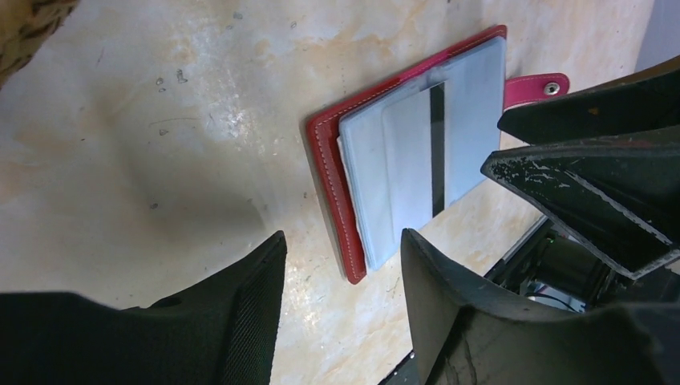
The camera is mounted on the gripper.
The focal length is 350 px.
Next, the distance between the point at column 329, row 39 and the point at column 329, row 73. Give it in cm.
Roughly 1.3 centimetres.

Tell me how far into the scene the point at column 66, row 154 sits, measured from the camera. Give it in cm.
Maybe 10.0 centimetres.

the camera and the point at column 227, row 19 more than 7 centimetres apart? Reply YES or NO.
YES

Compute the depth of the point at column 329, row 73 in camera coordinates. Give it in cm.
I'd say 15.0 centimetres.

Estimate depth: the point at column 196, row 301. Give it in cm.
7.4 centimetres.

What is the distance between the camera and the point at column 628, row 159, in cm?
Somewhere near 13.7 centimetres.

